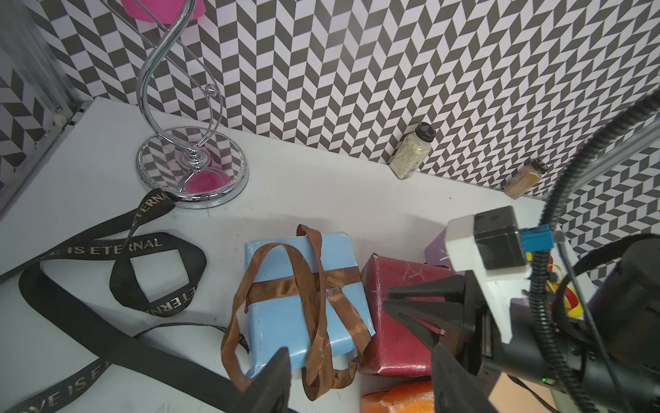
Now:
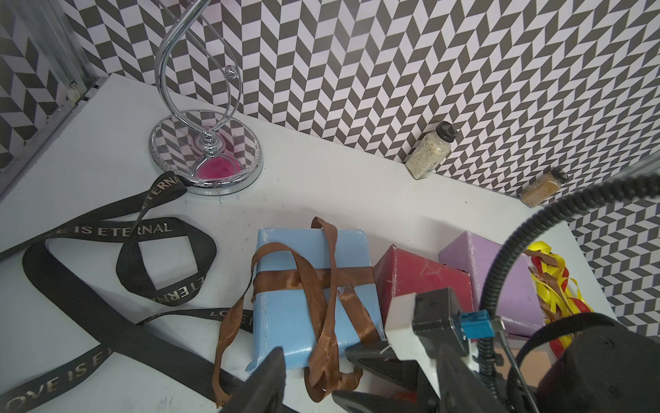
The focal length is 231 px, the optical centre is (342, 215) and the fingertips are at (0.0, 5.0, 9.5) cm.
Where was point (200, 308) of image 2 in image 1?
[193, 319]
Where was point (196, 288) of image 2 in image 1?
[188, 298]
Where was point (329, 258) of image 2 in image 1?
[316, 263]
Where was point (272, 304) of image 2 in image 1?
[264, 313]
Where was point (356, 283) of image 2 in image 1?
[344, 284]
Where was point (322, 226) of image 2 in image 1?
[306, 233]
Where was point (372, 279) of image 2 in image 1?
[359, 279]
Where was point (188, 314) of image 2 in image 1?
[182, 324]
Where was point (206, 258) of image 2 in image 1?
[197, 269]
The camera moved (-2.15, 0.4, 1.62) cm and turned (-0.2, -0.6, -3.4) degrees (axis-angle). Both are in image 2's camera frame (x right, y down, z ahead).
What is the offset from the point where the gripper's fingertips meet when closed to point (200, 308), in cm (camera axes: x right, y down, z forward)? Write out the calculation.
Same point in image 1: (193, 319)
Lens distortion: small
Corrected for the turn = (193, 319) rotated by (0.2, 0.6, 3.4) degrees = (191, 308)
Disparity in x = 191 − 200 = -9 px, too small to triangulate
Depth ≈ 26.7 cm
Right of the camera ≈ -16.5 cm
Down from the camera ≈ 10.1 cm
Offset = (right, down, depth) − fingertips = (-16.5, 10.1, 26.7) − (0.0, 5.0, 9.5) = (-16.5, 5.1, 17.2) cm
Would closing now pinch that exact spot? no
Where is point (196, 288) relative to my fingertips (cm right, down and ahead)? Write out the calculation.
Same point in image 1: (188, 298)
Lens distortion: small
Corrected for the turn = (188, 298) rotated by (0.2, 0.6, 3.4) degrees = (187, 287)
Disparity in x = 187 − 196 = -9 px, too small to triangulate
Depth ≈ 27.5 cm
Right of the camera ≈ -17.4 cm
Down from the camera ≈ 8.2 cm
Offset = (right, down, depth) − fingertips = (-17.4, 8.2, 27.5) − (0.0, 5.0, 9.5) = (-17.4, 3.2, 18.0) cm
Would closing now pinch that exact spot? no
